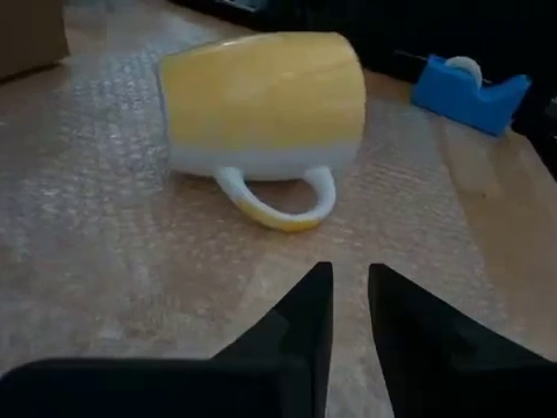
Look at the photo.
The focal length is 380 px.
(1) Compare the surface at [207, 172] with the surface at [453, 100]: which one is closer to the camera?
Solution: surface at [207, 172]
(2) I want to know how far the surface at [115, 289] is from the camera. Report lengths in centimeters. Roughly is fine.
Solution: 17
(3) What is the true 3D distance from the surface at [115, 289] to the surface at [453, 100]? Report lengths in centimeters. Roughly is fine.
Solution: 38
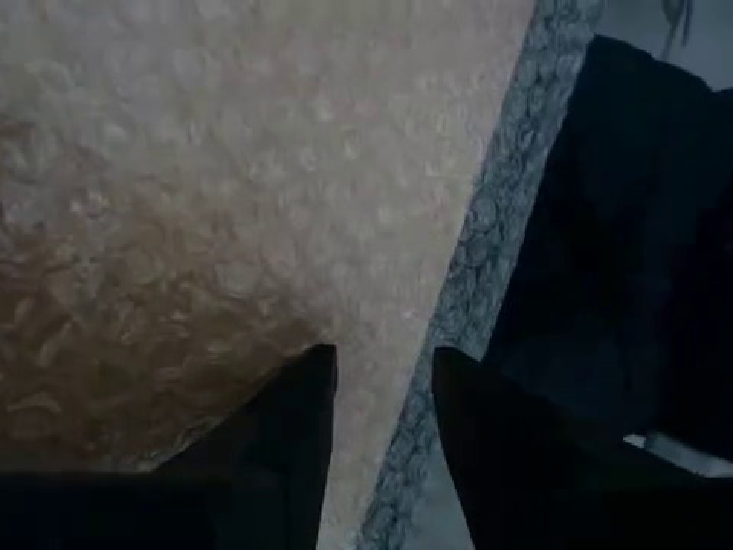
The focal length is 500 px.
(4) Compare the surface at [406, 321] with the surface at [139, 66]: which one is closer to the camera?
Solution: surface at [139, 66]
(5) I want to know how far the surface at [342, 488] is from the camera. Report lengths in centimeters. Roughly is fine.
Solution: 13
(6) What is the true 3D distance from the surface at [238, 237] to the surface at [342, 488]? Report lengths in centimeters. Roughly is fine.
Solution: 7
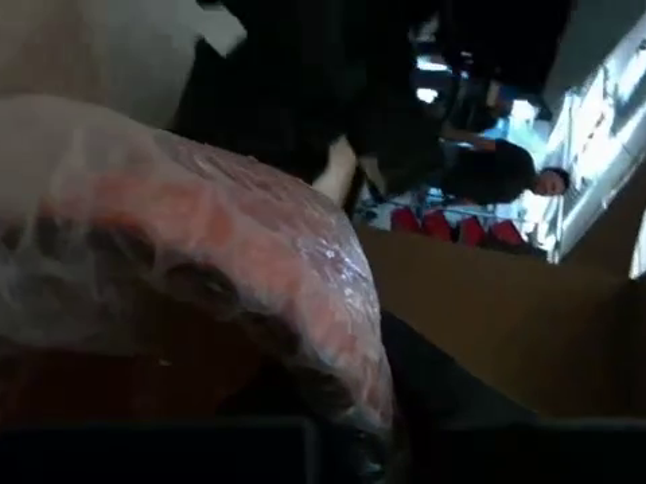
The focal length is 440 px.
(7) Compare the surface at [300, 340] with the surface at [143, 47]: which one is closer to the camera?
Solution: surface at [300, 340]
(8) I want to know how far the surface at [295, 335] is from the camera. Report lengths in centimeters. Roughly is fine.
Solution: 7
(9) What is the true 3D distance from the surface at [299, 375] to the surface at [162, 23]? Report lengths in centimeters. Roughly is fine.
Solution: 25
